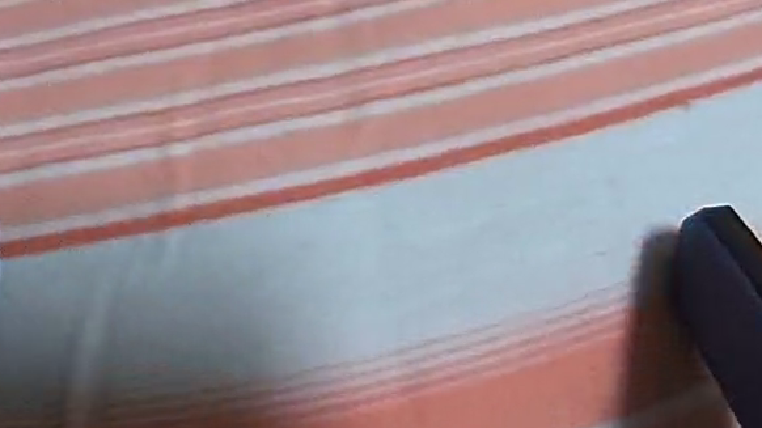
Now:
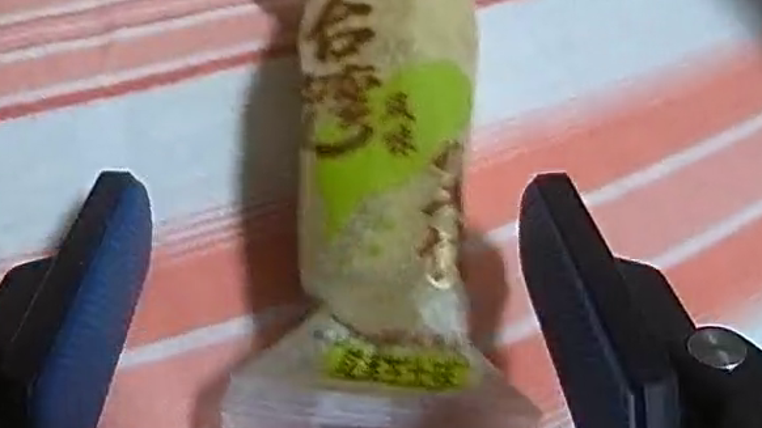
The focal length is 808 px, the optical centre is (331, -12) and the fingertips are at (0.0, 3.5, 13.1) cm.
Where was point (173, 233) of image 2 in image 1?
[436, 357]
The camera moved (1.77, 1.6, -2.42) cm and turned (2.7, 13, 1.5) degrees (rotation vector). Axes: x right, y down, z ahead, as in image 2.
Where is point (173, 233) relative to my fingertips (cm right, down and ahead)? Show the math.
Same point in image 1: (436, 357)
Lens distortion: too large to triangulate
Depth by eye: about 12.4 cm
Right of the camera: about -2.5 cm
Down from the camera: about 3.9 cm
From the fingertips = (right, down, depth) - fingertips = (-2.5, 3.9, 12.4) - (0.0, 3.5, 13.1) = (-2.5, 0.4, -0.7) cm
Between the fingers? maybe
